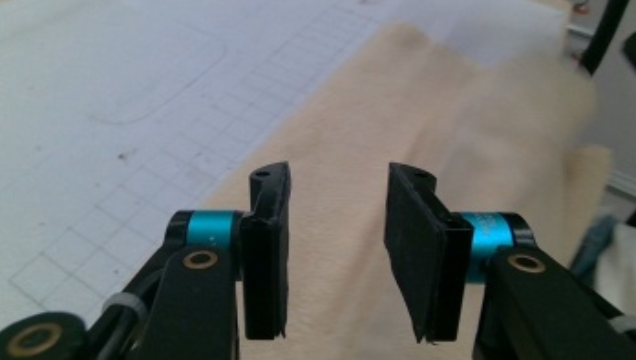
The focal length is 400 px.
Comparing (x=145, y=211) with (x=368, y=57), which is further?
(x=368, y=57)

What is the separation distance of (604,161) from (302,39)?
10.93 inches

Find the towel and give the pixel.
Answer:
[461,123]

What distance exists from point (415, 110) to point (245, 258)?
29.2cm

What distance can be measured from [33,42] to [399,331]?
377 millimetres

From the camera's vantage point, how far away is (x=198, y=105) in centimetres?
31.2

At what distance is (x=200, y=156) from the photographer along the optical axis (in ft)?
0.91

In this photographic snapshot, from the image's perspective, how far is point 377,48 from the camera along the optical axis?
403 mm

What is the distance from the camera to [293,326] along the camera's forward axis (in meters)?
0.21

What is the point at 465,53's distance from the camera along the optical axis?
16.41 inches

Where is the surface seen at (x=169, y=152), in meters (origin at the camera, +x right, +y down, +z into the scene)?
(-0.105, -0.019, 0.275)

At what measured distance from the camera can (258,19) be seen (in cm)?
41.1

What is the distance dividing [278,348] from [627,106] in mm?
1342

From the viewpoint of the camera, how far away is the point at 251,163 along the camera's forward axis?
279 mm

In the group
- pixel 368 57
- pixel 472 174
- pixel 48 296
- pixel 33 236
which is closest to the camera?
pixel 48 296

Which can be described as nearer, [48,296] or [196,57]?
[48,296]

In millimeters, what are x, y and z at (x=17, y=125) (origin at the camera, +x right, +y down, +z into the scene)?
(-215, -39, 272)

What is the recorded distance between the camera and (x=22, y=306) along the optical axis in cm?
19.5
